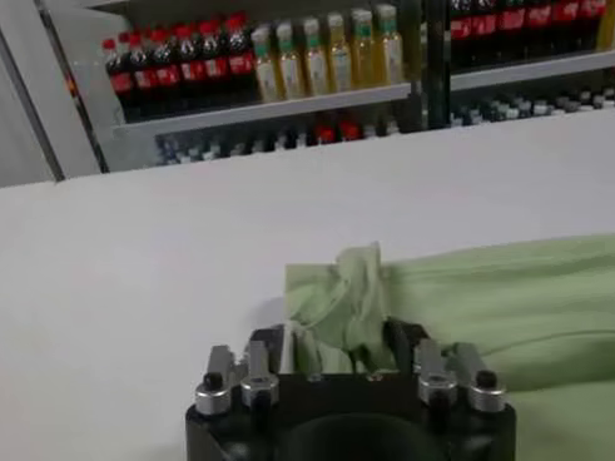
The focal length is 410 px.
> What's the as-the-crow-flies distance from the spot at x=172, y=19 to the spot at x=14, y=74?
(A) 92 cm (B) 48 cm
(A)
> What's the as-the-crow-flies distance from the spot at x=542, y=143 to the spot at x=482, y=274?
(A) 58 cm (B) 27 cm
(B)
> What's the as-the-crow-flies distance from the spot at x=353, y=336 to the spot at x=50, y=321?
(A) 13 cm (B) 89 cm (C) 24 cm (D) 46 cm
(C)
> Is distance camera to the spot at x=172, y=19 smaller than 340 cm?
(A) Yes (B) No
(A)
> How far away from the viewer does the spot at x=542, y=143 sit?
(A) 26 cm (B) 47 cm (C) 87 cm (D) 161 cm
(B)
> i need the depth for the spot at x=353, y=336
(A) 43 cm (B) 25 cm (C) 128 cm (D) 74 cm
(B)
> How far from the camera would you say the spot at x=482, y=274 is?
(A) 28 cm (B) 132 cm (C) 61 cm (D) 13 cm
(A)
